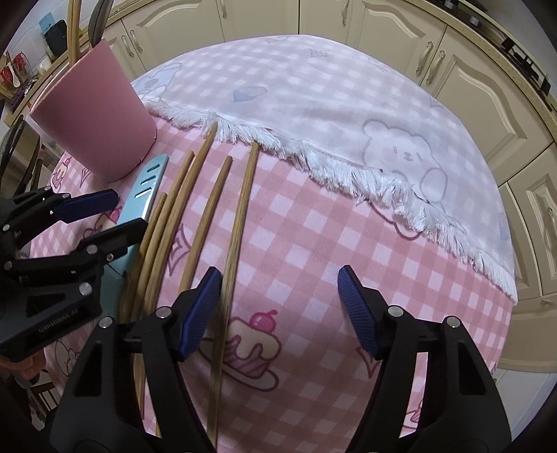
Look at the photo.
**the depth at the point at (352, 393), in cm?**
9.4 centimeters.

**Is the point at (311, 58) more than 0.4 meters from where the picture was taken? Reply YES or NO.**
NO.

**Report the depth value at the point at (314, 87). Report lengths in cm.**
17.4 centimeters.

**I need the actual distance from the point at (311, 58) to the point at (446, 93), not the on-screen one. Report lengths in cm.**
54.0 centimeters.

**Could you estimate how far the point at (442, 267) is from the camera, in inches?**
4.6 inches.

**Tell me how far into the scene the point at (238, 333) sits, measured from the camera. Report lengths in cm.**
11.1 centimeters.

